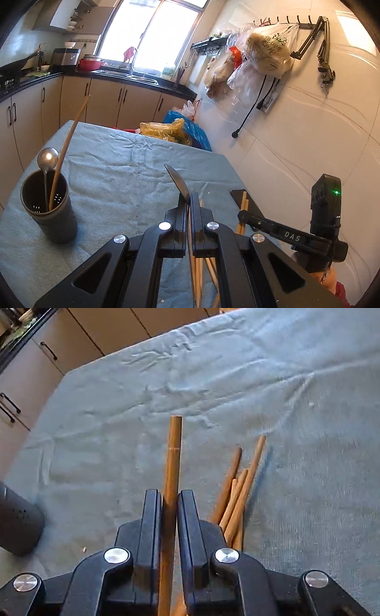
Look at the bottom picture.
Measured from the camera, the farther of the dark grey holder at <6, 522> and the loose chopsticks at <235, 493> is the dark grey holder.
Taking depth into account, the surface at <6, 506> and the dark grey holder at <6, 522> are 0.019 metres apart.
The surface at <356, 317> appears at a camera distance of 0.307 metres.
From the look of it, the surface at <0, 405> is 1.027 metres from the camera.
From where the picture was taken, the surface at <36, 413> is about 1.213 metres away.
The distance between the lens and the surface at <148, 483> is 0.310 metres.
Between the surface at <131, 567> and the surface at <6, 506>, the nearer to the camera turns out to be the surface at <131, 567>.
Seen from the camera, the surface at <251, 364> lies at a depth of 0.347 metres.
